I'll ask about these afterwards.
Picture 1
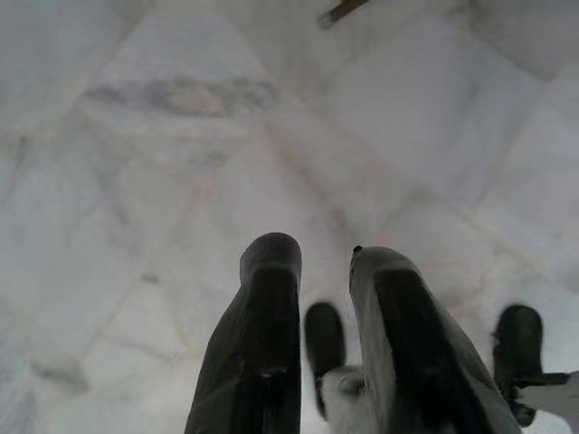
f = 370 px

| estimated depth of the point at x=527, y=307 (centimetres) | 62.1 |
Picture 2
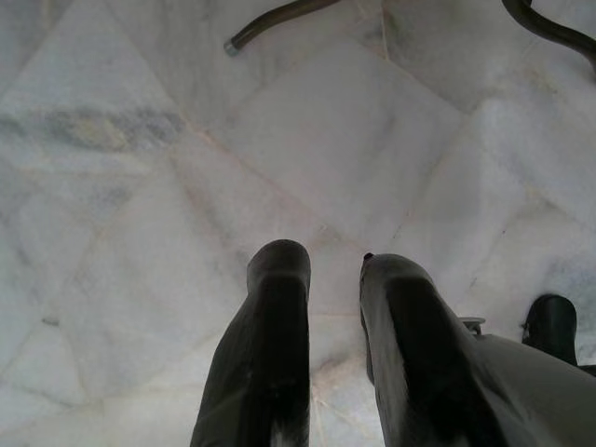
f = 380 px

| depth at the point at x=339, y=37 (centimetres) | 65.7 |
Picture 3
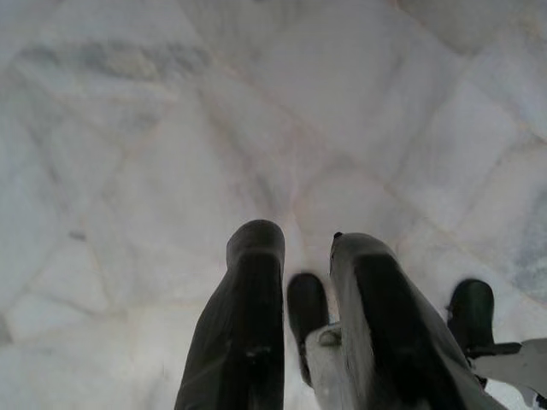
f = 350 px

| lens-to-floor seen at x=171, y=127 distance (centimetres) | 66.1 |
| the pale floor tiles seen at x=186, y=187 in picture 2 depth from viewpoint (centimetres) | 66.2 |
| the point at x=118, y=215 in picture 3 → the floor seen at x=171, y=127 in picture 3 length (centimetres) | 19.7 |
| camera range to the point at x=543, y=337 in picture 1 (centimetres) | 61.6 |
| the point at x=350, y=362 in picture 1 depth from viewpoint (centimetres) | 63.8 |
